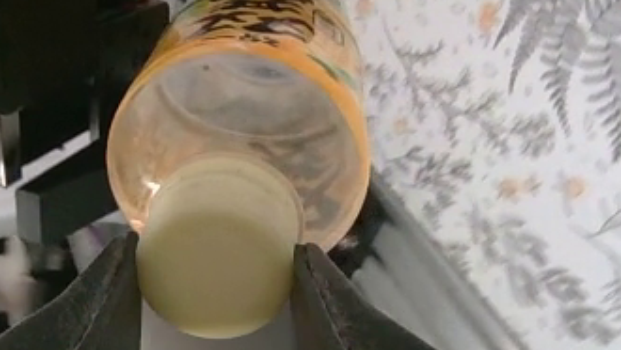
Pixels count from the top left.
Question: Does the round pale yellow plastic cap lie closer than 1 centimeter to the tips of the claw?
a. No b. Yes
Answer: a.

